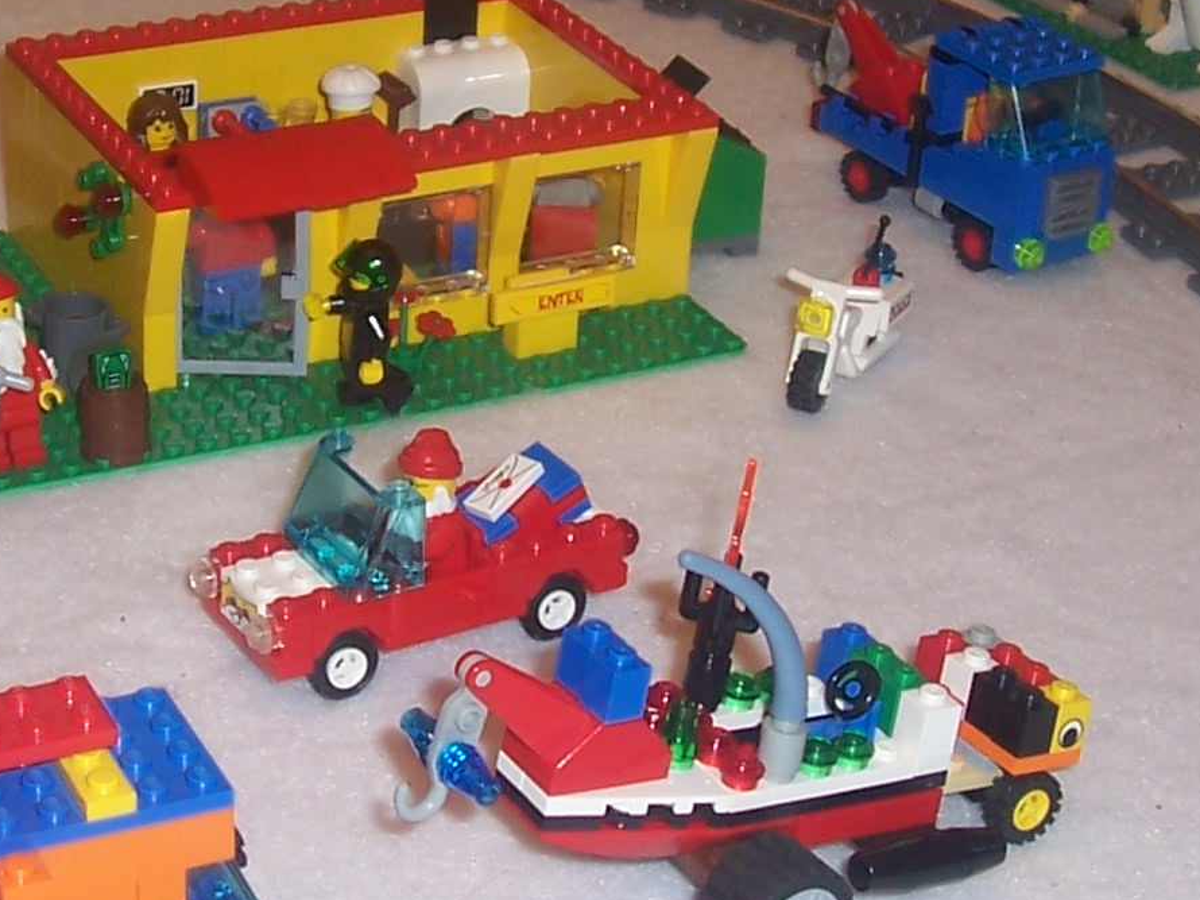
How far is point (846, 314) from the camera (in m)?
0.710
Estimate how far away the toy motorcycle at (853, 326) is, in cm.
72.2
